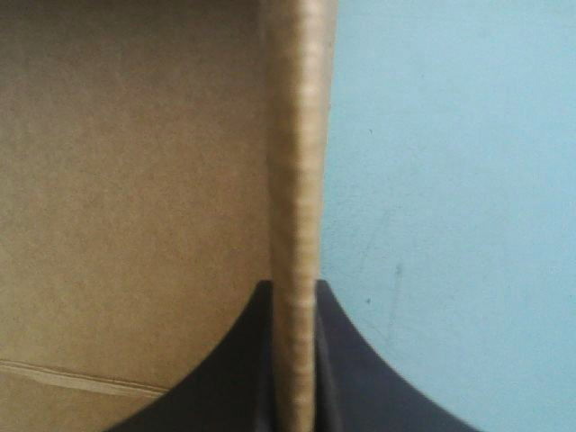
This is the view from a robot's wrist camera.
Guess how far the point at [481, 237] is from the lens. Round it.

39 centimetres

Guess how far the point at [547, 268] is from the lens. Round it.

37 centimetres

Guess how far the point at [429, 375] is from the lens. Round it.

34 centimetres

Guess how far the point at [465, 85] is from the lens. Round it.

46 centimetres

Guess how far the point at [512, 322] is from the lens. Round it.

36 centimetres

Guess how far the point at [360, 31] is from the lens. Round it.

50 centimetres

